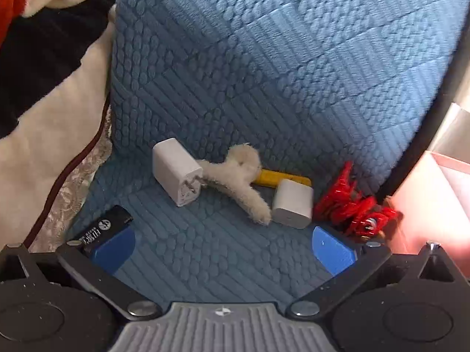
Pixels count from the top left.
**Question:** After rotating the image 360 degrees, is the yellow stick located at <277, 176> on the left or right of the white charger located at <176, 172>?
**Answer:** right

**Question:** Suppose the white charger located at <176, 172> is centered in the frame; which way should the camera turn to center the yellow stick located at <277, 176> instead, right or left?
**Answer:** right

